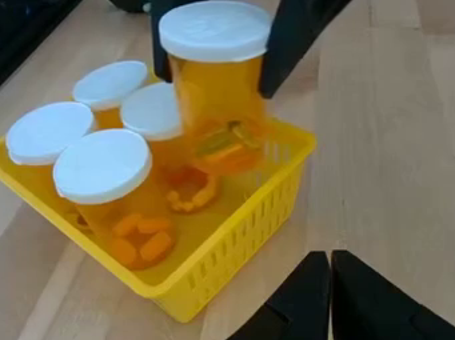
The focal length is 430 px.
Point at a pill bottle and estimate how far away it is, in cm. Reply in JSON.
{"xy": [214, 31], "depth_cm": 16.7}
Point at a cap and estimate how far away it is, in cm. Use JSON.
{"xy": [102, 167], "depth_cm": 19.9}
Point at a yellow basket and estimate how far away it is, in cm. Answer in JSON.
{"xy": [226, 231], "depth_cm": 18.0}
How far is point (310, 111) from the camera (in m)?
0.328
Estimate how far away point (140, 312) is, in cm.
22.2
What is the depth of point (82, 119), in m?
0.225
